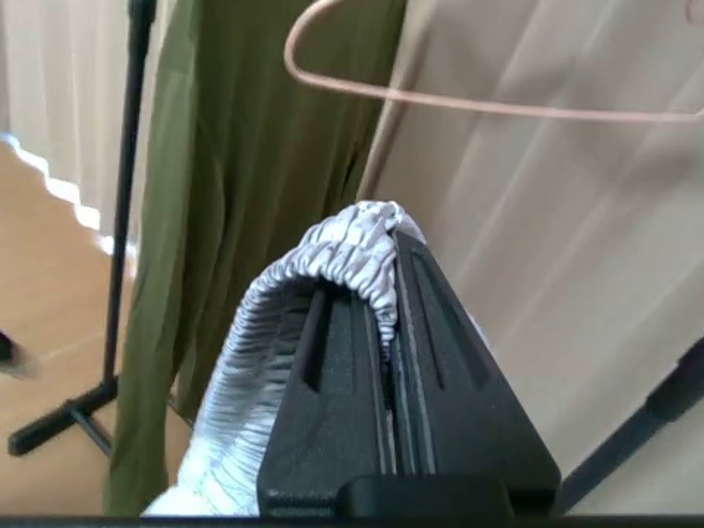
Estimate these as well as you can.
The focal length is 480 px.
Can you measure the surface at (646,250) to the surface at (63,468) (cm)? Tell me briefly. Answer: Roughly 101.5 centimeters.
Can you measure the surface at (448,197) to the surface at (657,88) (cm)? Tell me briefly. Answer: Roughly 28.9 centimeters.
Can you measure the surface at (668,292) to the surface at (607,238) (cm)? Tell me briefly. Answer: Roughly 10.5 centimeters.
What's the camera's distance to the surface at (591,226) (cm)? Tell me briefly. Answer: Estimated at 63.8 centimeters.
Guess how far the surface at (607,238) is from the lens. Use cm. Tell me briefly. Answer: Depth: 63.5 centimeters.
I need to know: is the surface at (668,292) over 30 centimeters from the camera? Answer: Yes
